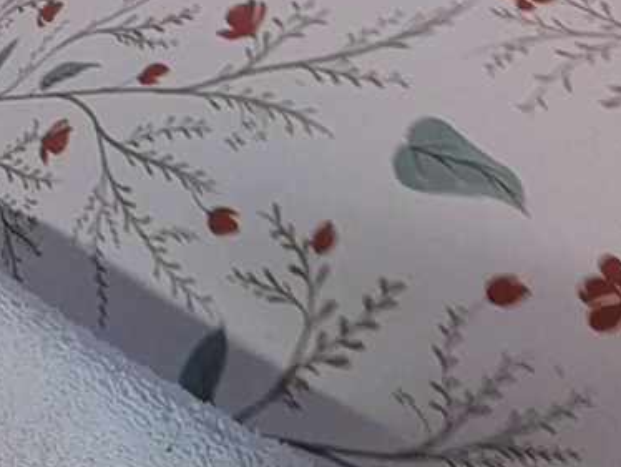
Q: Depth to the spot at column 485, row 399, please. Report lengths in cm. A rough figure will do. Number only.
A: 10
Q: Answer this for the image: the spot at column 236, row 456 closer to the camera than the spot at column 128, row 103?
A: Yes
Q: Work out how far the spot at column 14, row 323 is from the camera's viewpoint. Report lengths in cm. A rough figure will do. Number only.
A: 14
